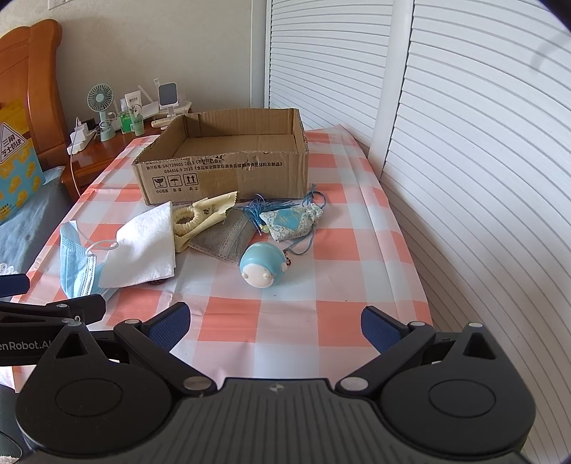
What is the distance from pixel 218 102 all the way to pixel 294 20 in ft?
1.70

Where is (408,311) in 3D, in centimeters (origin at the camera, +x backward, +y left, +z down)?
(-25.4, -14.2, 7.0)

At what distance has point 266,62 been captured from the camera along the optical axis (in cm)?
93.3

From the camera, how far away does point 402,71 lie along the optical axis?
0.35 metres

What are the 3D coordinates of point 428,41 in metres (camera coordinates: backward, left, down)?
(-0.272, -0.242, -0.321)

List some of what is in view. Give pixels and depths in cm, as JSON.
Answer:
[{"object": "grey mask", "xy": [225, 237], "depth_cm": 31.7}, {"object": "blue face mask", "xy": [76, 264], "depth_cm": 22.7}, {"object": "open cardboard box", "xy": [221, 171], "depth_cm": 34.8}, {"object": "white tissue", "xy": [142, 246], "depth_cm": 29.5}, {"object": "round blue toy", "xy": [262, 264], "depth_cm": 25.6}, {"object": "cream scrunchie", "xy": [186, 220], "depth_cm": 33.2}]

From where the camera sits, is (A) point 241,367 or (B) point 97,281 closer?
(A) point 241,367

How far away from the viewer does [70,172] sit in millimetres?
613

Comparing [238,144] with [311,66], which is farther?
[311,66]

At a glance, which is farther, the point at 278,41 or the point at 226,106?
the point at 226,106

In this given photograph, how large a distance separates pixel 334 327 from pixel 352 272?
0.07 metres

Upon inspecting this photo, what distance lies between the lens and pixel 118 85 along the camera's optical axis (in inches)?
31.27

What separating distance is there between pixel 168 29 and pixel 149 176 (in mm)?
876

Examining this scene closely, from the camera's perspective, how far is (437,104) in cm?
31.7

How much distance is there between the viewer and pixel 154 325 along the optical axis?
0.312 feet

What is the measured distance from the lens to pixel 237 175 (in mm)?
353

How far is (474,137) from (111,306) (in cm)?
52.0

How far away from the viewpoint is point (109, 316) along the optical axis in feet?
0.81
